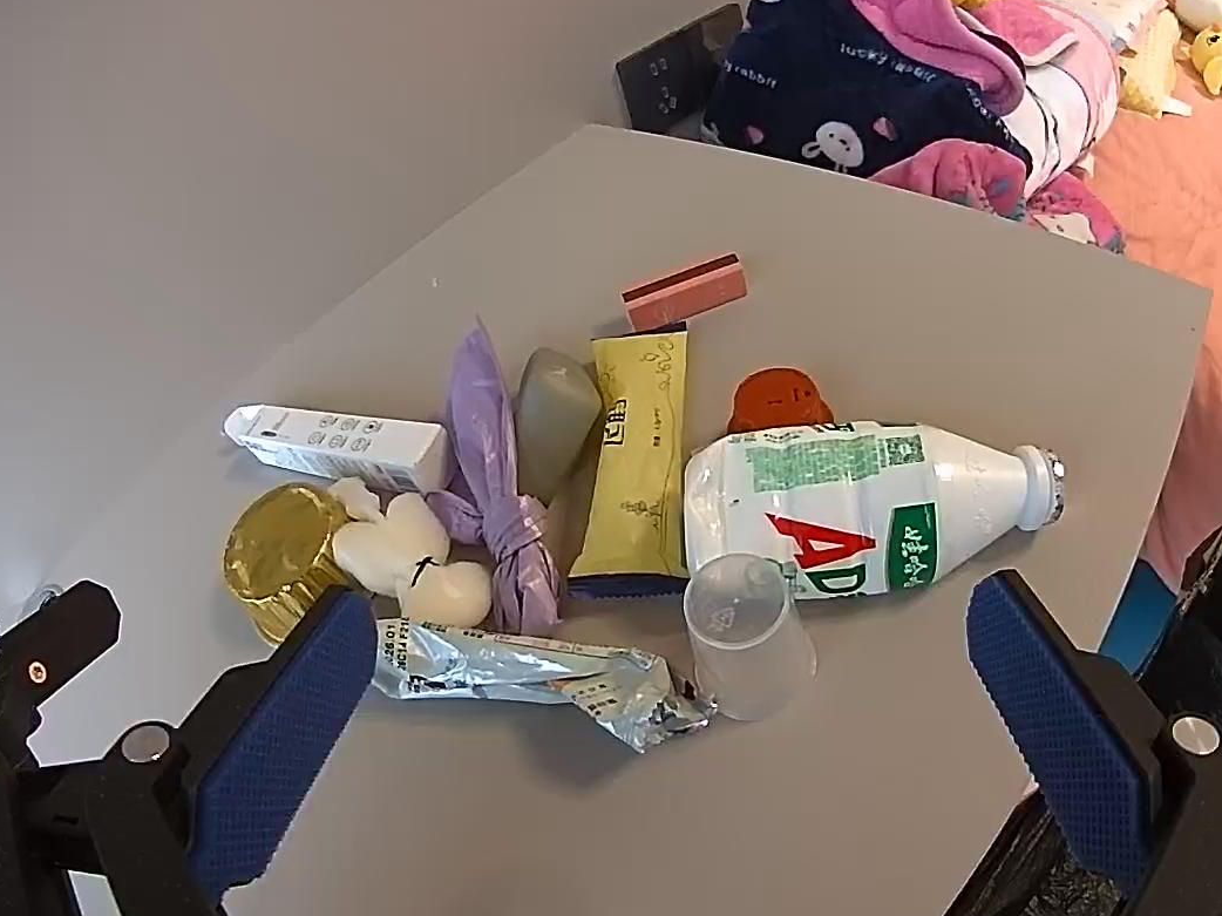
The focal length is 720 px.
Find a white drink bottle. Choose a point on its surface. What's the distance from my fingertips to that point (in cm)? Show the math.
Where the fingertips would meet: at (678, 582), depth ~ 12.9 cm
White drink bottle: at (847, 509), depth ~ 23.9 cm
Ahead = object depth - fingertip depth = 23.9 - 12.9 = 11.0 cm
Right of the fingertips ~ 5.8 cm
Down from the fingertips ~ 0.6 cm
Distance = sqrt(ahead**2 + right**2 + down**2) = sqrt(11.0**2 + 5.8**2 + 0.6**2) = 12.4 cm
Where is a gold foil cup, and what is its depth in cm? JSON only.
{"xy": [280, 558], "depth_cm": 27.5}
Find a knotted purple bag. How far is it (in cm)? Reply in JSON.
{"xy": [495, 462], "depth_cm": 29.1}
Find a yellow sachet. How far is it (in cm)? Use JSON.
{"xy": [642, 468], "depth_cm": 28.7}
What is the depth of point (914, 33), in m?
0.53
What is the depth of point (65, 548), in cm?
35.5
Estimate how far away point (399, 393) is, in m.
0.39
